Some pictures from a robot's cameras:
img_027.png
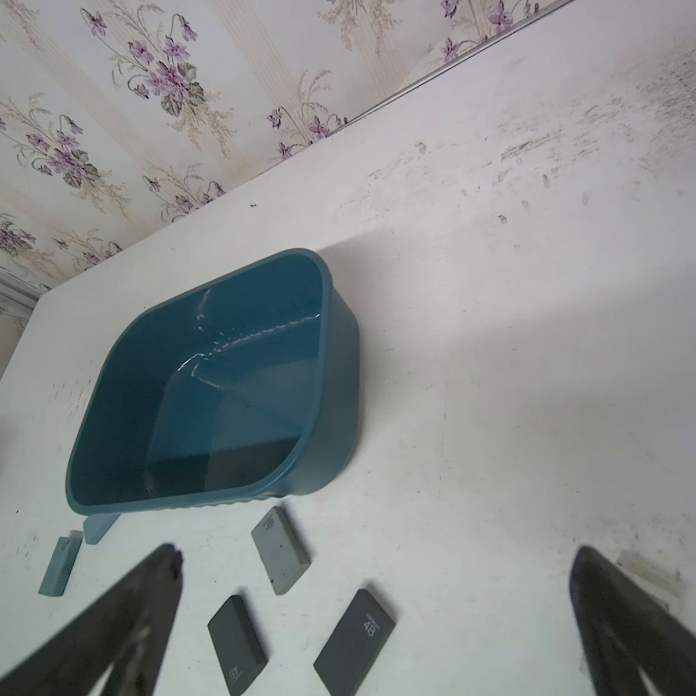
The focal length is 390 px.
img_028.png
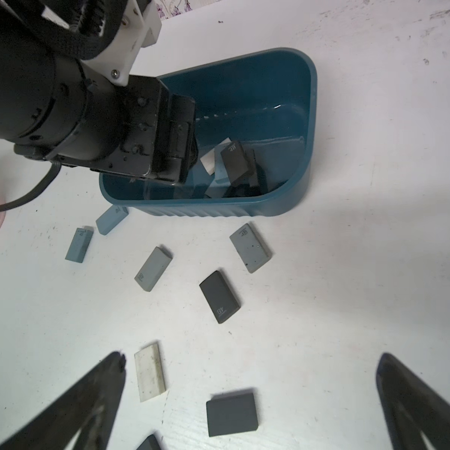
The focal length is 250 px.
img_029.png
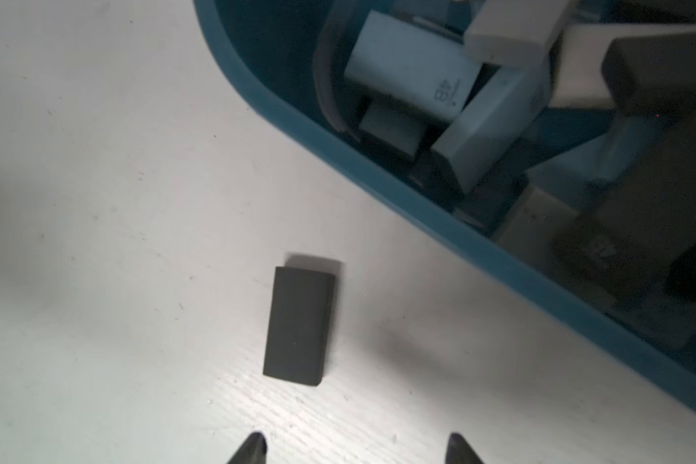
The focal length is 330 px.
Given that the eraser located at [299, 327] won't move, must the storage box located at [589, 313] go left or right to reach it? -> left
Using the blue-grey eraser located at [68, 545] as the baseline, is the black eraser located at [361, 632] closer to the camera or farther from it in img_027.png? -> closer
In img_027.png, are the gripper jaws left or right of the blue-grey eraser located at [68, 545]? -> right
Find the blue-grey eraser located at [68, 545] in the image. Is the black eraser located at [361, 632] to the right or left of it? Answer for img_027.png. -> right
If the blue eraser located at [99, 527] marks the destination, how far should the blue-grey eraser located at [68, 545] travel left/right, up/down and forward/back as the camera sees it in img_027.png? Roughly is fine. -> right 0.04 m, up 0.02 m and back 0.01 m
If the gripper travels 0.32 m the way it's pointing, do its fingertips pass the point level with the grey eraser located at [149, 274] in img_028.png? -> yes
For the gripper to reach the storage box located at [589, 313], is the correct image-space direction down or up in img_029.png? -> up
